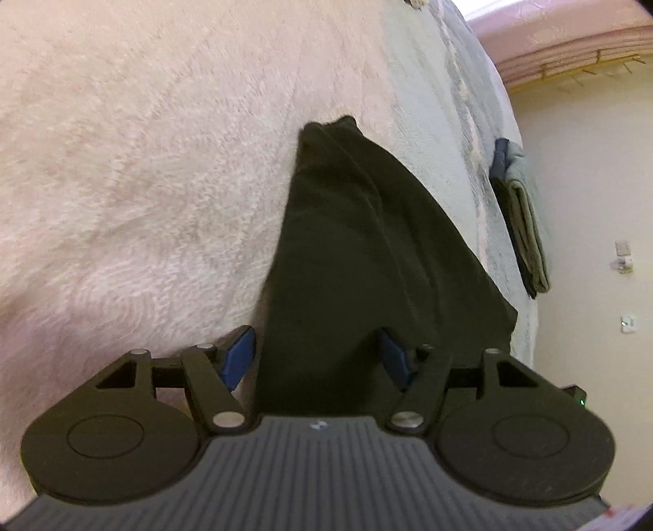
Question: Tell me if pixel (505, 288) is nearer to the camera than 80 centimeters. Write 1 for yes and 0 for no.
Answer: 1

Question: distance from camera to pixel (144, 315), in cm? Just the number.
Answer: 11

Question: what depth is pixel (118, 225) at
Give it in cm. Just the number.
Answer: 11

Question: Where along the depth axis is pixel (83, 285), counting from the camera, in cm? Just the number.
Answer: 9

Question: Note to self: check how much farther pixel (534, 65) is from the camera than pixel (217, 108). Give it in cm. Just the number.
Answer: 107

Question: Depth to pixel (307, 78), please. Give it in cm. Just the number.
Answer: 20

